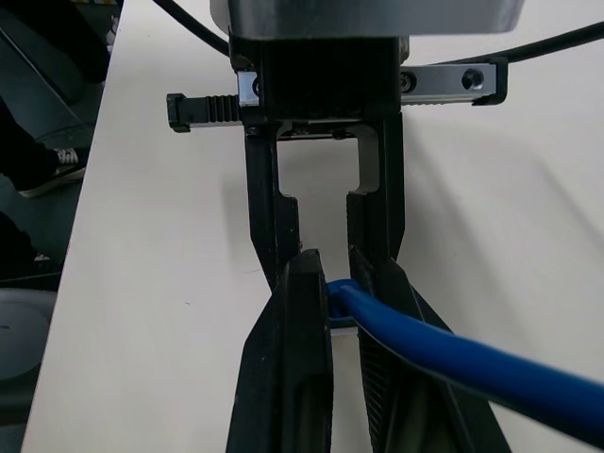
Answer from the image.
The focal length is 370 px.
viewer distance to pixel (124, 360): 15.1 cm
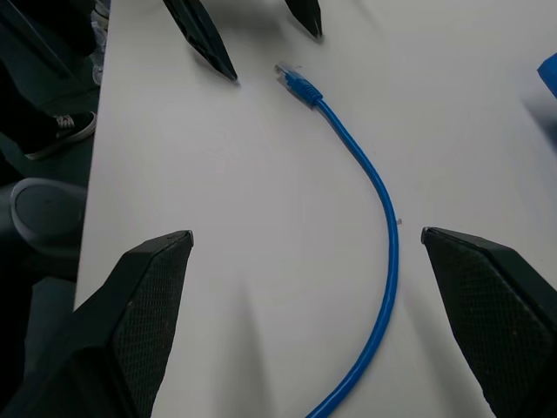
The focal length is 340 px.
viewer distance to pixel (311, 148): 21.1 cm
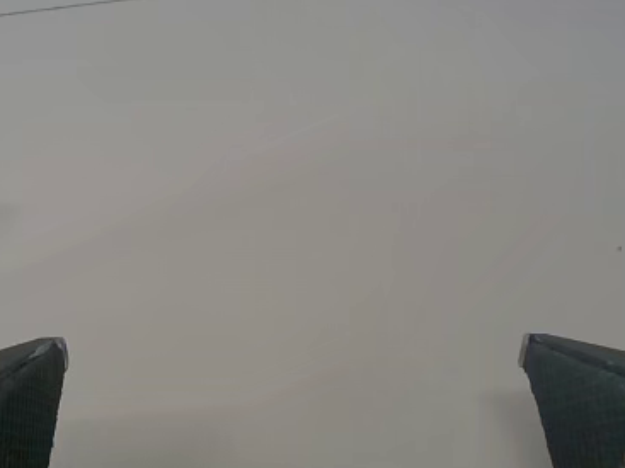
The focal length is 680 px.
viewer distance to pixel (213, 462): 11.1 cm
